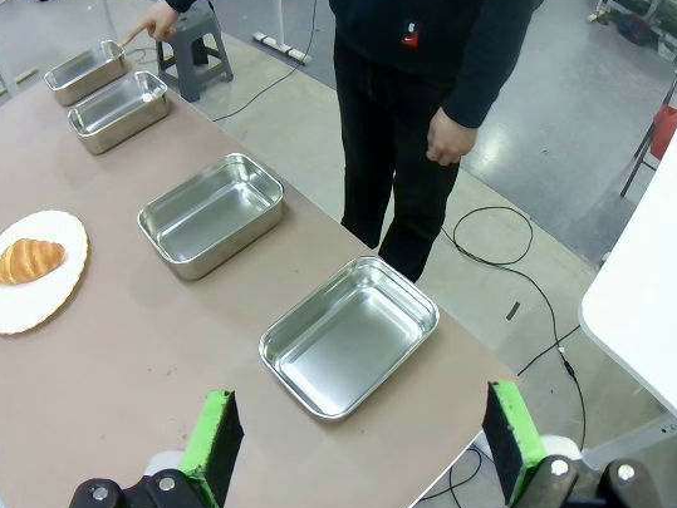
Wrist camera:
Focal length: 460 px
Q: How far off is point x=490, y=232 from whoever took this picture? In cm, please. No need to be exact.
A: 176 cm
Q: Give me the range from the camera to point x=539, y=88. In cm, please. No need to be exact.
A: 240 cm
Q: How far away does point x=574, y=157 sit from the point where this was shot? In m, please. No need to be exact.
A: 2.05 m
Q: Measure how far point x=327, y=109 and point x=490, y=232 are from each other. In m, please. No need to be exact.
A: 1.02 m
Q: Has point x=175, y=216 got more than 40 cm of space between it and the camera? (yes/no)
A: yes
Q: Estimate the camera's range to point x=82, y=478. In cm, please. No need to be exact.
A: 42 cm
